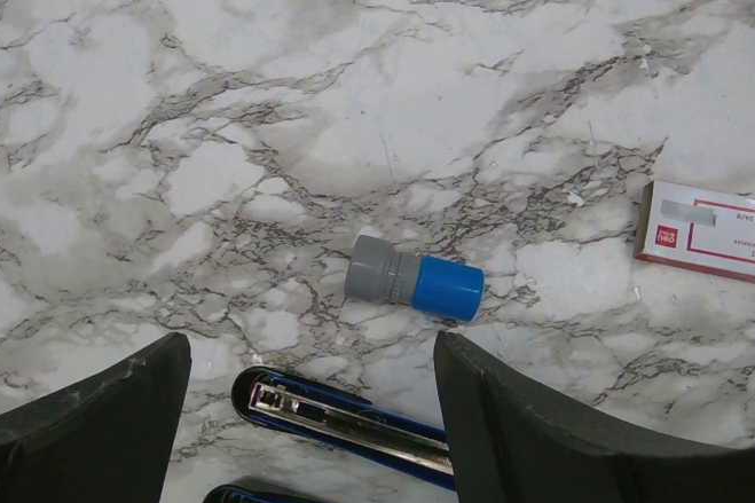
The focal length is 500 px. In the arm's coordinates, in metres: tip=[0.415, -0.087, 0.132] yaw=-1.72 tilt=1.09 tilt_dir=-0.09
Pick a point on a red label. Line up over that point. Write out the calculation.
Red label: pixel (666, 232)
Going straight down, the gripper lands at: (347, 363)
Error right in the picture ≈ 0.160 m
Error up in the picture ≈ 0.060 m
Picture right, in the arm's axes = (cos(yaw), sin(yaw)) = (cos(-1.72), sin(-1.72)) = (-0.149, -0.989)
Picture up, in the arm's axes = (-sin(yaw), cos(yaw)) = (0.989, -0.149)
Move = error right × picture right + error up × picture up = 0.160 × (-0.149, -0.989) + 0.060 × (0.989, -0.149) = (0.035, -0.167) m
Target = tip + move = (0.415, -0.087) + (0.035, -0.167) = (0.450, -0.254) m
Length of the move = √(0.035² + (-0.167)²) = 0.171 m
Lined up before the move (within 0.02 m)? 0.171 ≥ 0.02, so no
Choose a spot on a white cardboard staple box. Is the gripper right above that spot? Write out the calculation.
White cardboard staple box: pixel (709, 232)
Going straight down, the gripper lands at: (347, 363)
Error right in the picture ≈ 0.180 m
Error up in the picture ≈ 0.059 m
Picture right, in the arm's axes = (cos(yaw), sin(yaw)) = (cos(-1.72), sin(-1.72)) = (-0.149, -0.989)
Picture up, in the arm's axes = (-sin(yaw), cos(yaw)) = (0.989, -0.149)
Move = error right × picture right + error up × picture up = 0.180 × (-0.149, -0.989) + 0.059 × (0.989, -0.149) = (0.032, -0.187) m
Target = tip + move = (0.415, -0.087) + (0.032, -0.187) = (0.447, -0.274) m
Length of the move = √(0.032² + (-0.187)²) = 0.190 m
Lined up (within 0.02 m)? 0.190 ≥ 0.02, so no
